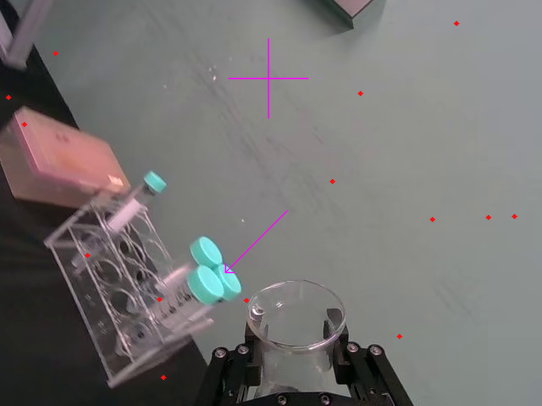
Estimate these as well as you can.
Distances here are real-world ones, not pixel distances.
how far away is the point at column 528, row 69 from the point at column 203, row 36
Close to 68.9 centimeters.
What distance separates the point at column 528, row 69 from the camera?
About 58.7 centimeters from the camera.
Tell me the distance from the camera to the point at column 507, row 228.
Looks like 56.9 centimeters.
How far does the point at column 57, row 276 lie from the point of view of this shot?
It's roughly 31.7 centimeters from the lens.
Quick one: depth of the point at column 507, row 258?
Roughly 56.5 centimeters.
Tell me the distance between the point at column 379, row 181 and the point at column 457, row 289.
Best guess: 23.5 centimeters.
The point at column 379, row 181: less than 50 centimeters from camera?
Nope.
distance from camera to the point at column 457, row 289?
Its depth is about 58.2 centimeters.
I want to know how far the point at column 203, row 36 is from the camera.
81.8 centimeters from the camera.
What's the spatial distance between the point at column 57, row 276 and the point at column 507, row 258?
Somewhere around 65.8 centimeters.
